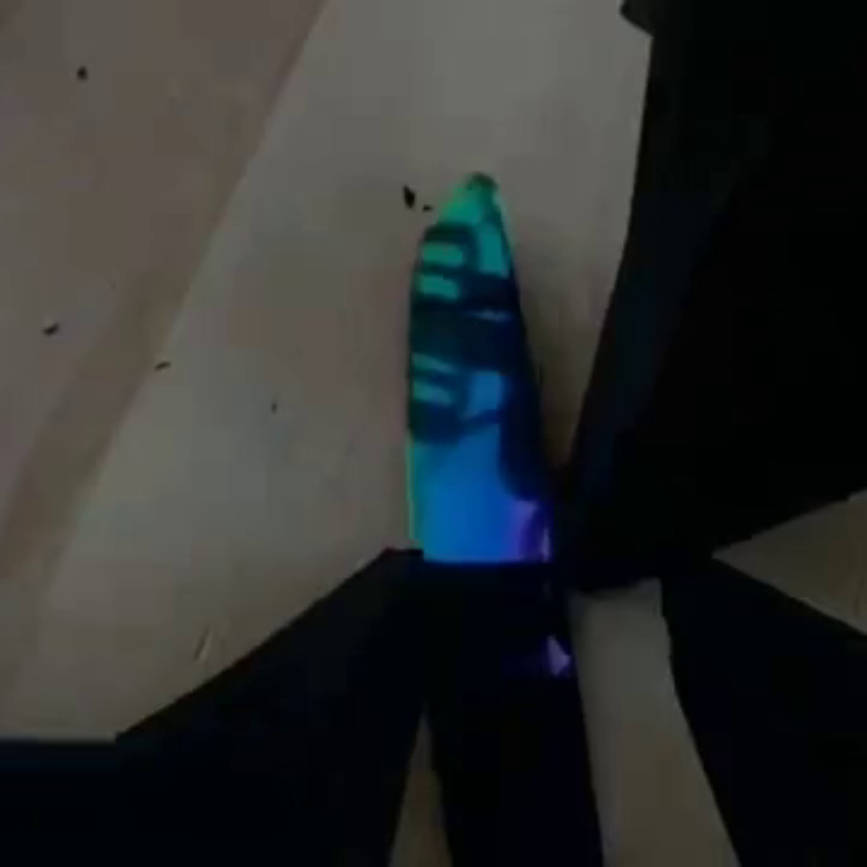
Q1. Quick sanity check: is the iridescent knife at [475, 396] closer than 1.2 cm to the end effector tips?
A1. No

